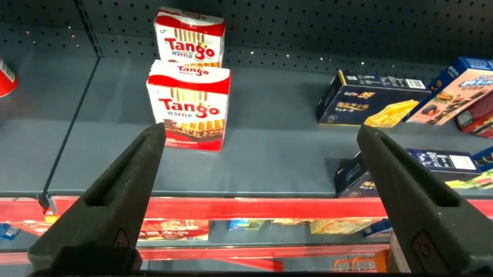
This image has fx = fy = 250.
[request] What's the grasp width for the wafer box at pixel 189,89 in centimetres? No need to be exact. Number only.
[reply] 10
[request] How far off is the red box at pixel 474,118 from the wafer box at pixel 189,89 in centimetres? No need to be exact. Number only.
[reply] 60
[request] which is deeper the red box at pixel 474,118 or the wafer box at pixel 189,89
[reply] red box
